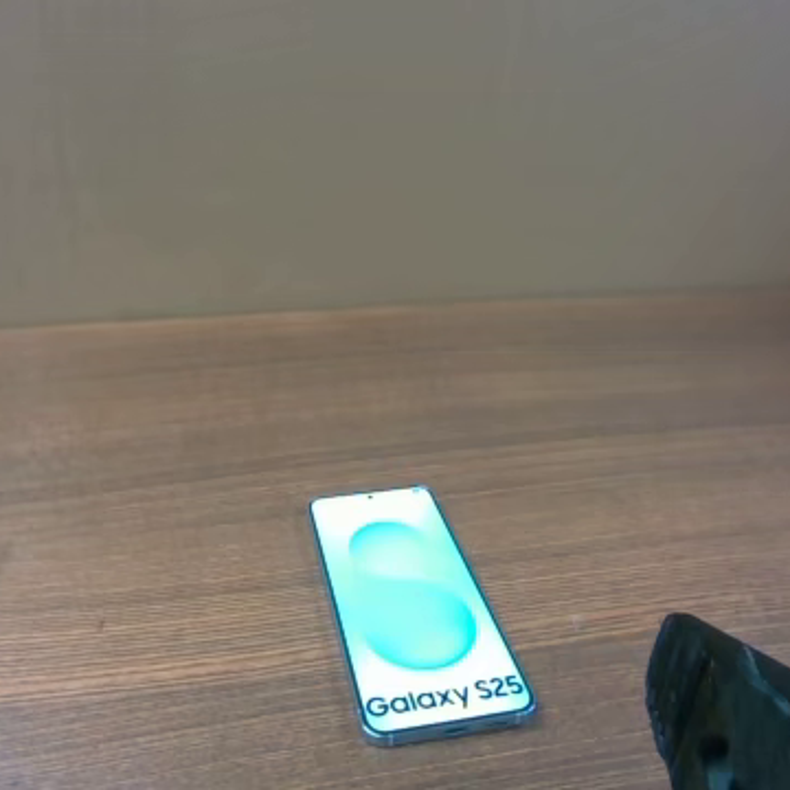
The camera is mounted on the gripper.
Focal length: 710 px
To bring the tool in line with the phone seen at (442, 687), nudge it right.
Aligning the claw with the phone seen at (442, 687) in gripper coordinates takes 5.2 cm right and 15.9 cm down.
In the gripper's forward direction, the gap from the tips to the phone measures 13.5 cm.
